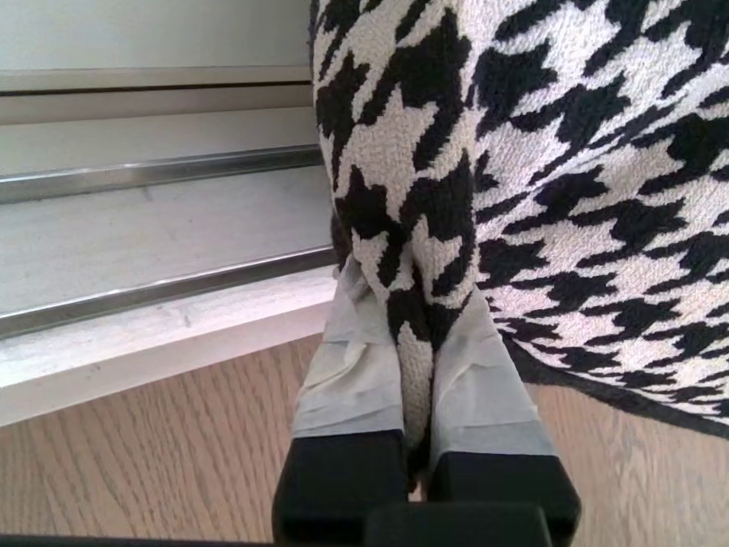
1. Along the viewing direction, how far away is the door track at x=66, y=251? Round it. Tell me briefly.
Somewhere near 0.17m.
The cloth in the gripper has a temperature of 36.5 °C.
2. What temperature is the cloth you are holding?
36.5 °C
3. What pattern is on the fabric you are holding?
The fabric has a houndstooth pattern.
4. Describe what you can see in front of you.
My two gripper fingers, wrapped in pale tape with black bases, are pinching a black and off-white patterned cloth with a dark edge. To the left is a white sill with metal rails running along it, like the tracks of a sliding door. Below is a brown wood-grain floor.
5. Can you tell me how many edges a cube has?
12 edges
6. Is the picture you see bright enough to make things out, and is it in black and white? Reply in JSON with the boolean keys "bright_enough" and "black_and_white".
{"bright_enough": true, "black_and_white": false}
